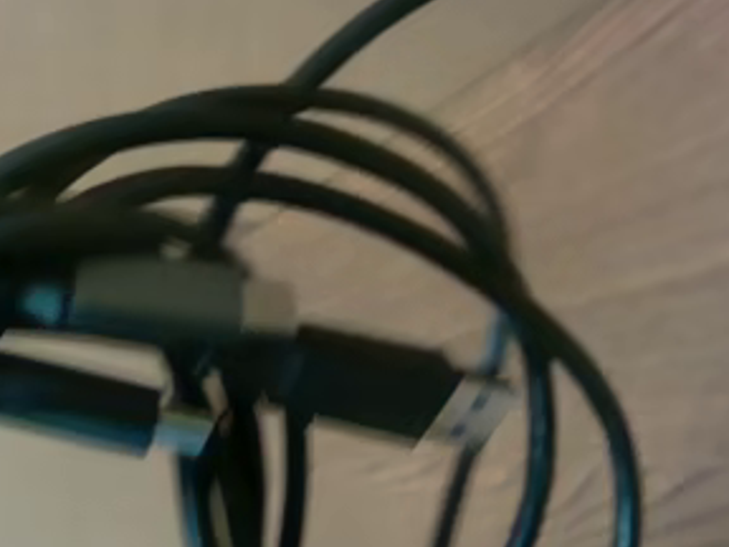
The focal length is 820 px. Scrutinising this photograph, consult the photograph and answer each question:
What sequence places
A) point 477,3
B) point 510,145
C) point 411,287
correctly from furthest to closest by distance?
point 411,287 → point 510,145 → point 477,3

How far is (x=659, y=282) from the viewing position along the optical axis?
419 mm

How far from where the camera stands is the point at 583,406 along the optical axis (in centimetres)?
44.6

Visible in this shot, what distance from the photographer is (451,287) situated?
0.567m

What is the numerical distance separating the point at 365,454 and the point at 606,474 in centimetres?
24.3

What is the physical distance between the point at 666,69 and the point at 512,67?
12.6 cm

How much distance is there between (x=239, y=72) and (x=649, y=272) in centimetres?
29.7

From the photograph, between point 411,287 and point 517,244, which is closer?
point 517,244

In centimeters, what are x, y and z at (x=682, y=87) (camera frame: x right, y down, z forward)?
(15.3, -8.9, 42.7)

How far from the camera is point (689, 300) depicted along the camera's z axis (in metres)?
0.401

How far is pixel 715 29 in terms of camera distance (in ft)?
1.361

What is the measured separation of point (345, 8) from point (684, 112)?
194 mm

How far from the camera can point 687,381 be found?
1.297ft

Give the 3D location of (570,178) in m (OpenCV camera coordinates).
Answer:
(0.114, -0.052, 0.484)

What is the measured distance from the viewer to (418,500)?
1.845 feet

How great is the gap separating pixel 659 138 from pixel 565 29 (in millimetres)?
109

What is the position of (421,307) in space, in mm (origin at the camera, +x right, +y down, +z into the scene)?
(39, 25, 595)

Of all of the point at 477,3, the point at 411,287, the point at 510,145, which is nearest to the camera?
the point at 477,3

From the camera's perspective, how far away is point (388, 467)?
605 mm

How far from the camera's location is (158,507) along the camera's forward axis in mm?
814

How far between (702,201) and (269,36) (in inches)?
10.62

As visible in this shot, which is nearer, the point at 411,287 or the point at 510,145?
the point at 510,145
